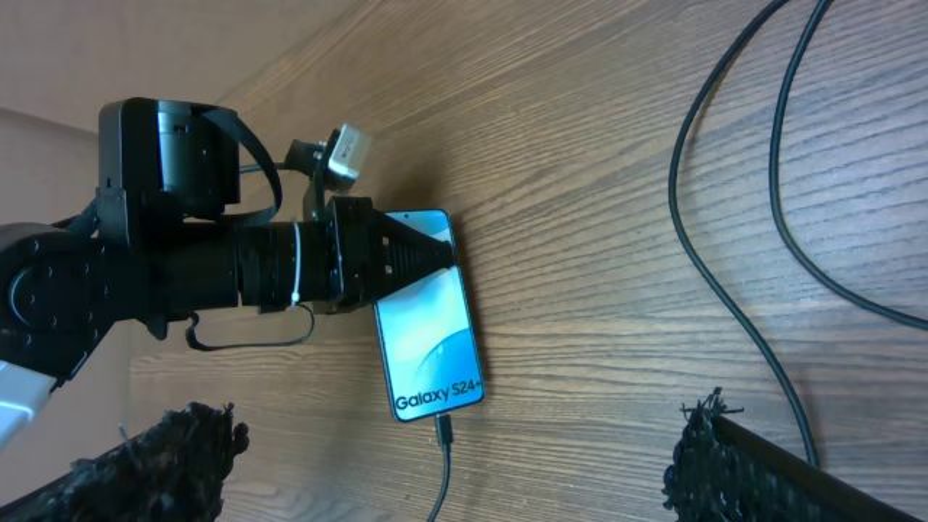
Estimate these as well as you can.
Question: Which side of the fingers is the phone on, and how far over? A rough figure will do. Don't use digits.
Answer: left by three centimetres

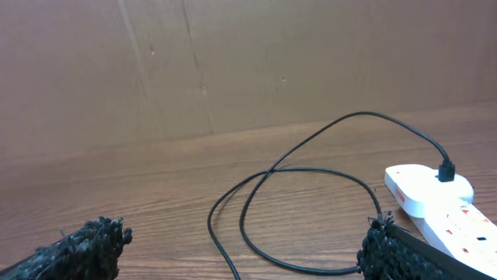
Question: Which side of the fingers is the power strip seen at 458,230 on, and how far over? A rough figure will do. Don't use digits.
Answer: right by twenty-two centimetres

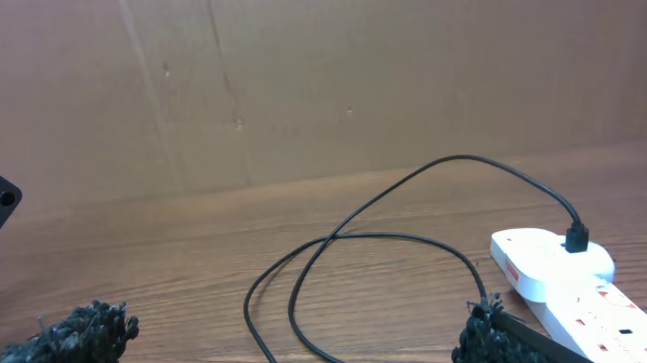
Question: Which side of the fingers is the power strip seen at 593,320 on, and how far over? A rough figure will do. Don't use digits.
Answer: right by twenty-two centimetres

